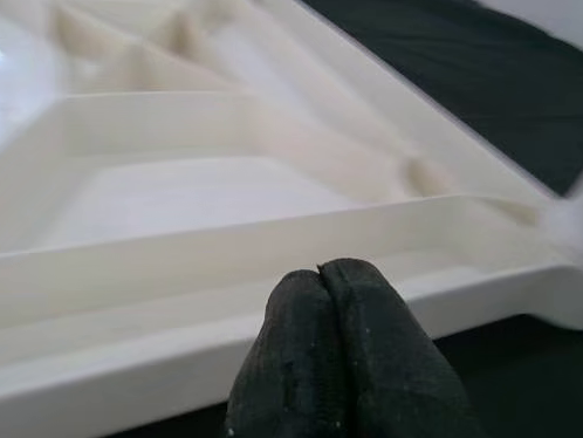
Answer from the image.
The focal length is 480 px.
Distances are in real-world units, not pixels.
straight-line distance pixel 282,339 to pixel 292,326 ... 3 millimetres
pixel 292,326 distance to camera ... 71 millimetres
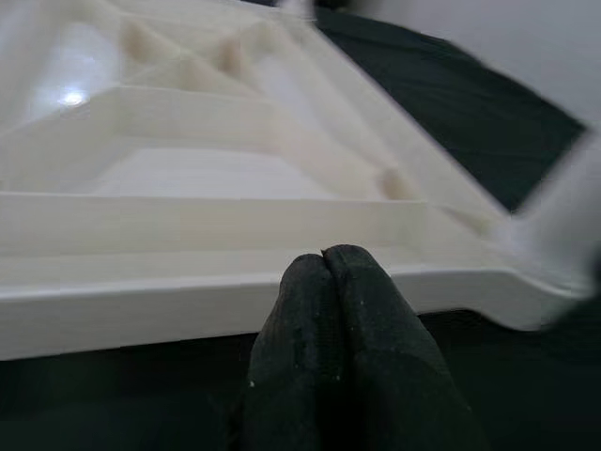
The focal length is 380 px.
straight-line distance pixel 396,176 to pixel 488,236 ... 59 millimetres
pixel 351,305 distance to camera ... 69 millimetres
